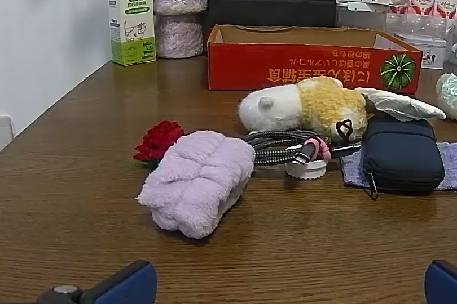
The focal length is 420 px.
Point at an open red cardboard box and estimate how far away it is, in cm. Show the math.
Pixel: (312, 61)
Opposite edges: (206, 57), (421, 61)
Apparent size = sqrt((421 - 206)^2 + (61 - 57)^2) = 215 px
Real size: about 32.1 cm
Depth = focal length * real size / apparent size = 420 * 32.1 / 215 = 62.7 cm
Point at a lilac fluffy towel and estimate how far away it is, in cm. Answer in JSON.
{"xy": [197, 181], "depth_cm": 27.1}
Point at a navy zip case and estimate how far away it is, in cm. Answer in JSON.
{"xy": [398, 153], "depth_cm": 35.8}
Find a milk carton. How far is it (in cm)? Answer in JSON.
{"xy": [132, 8], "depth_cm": 71.3}
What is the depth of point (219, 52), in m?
0.575
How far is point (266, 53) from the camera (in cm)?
58.3
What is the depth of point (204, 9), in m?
0.784
